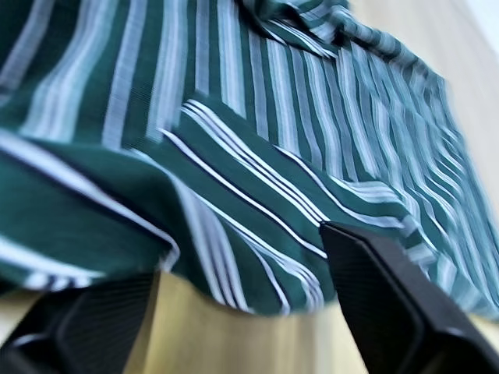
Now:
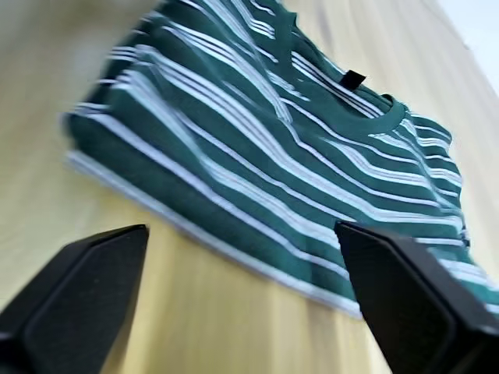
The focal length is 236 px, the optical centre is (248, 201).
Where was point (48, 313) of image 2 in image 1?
on the gripper
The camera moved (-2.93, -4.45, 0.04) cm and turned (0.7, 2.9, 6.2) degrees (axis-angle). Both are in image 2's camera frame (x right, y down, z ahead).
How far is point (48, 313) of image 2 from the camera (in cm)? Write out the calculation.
Match in image 1: it moves with the camera, so can't triangulate
Estimated depth ≈ 5.2 cm
